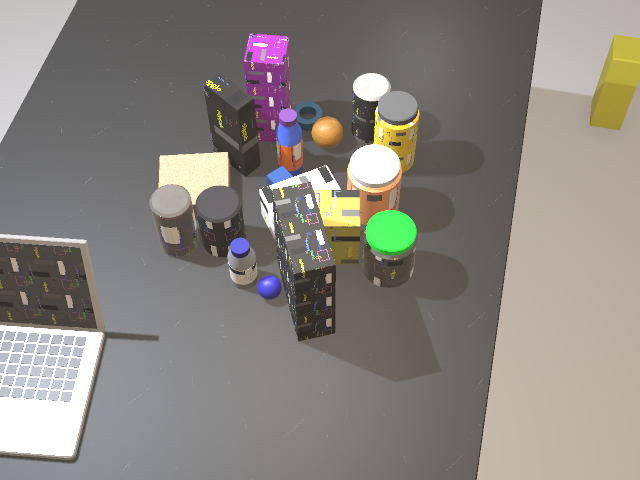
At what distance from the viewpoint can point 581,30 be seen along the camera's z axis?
307.9 cm

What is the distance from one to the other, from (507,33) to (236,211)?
28.57 inches

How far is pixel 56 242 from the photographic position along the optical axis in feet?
4.452

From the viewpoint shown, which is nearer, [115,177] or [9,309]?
[9,309]

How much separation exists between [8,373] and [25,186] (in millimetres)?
373

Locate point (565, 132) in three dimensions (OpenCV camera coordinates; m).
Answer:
(0.744, -0.326, 2.836)

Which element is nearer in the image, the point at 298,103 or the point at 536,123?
the point at 298,103

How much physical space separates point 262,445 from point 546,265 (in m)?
1.400

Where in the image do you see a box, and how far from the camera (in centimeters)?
(305, 260), 132.5 centimeters

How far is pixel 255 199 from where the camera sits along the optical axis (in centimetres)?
163.9

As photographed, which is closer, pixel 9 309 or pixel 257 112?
pixel 9 309

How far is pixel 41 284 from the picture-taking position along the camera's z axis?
1418 mm

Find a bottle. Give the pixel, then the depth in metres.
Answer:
[289, 142], 1.589 metres

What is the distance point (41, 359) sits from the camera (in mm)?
1454

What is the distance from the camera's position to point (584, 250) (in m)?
2.598

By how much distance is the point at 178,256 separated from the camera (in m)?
1.568

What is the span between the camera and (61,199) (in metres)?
1.643

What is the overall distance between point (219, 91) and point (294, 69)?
0.306 meters

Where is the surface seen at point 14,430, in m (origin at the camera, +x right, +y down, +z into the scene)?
(-0.454, 0.283, 1.390)
